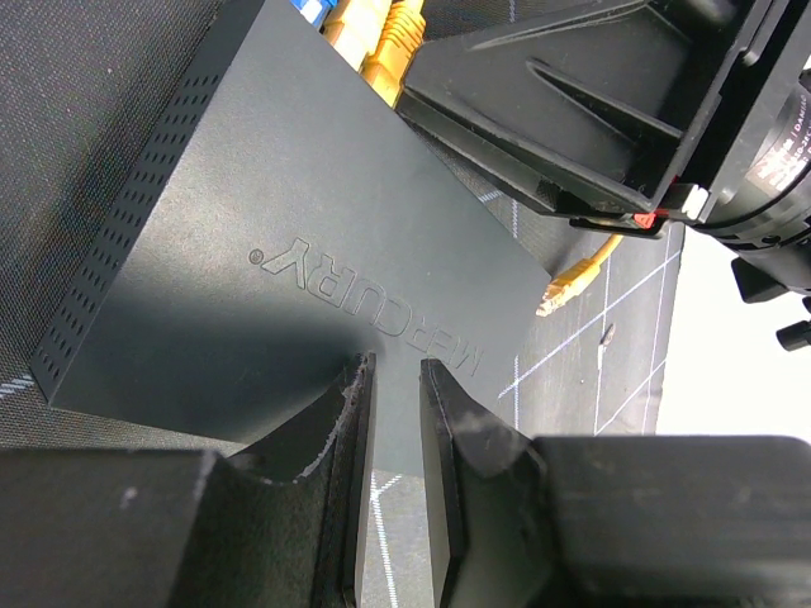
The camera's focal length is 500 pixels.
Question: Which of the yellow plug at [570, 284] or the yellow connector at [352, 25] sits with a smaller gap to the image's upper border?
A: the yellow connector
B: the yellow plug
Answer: A: the yellow connector

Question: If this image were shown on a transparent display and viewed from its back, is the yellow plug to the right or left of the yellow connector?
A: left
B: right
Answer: A: left

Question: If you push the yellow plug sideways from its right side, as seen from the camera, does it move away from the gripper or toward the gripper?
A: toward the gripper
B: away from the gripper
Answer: A: toward the gripper

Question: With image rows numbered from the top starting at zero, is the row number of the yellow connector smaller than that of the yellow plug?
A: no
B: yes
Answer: B: yes

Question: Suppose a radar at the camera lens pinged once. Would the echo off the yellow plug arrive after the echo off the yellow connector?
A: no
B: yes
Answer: B: yes

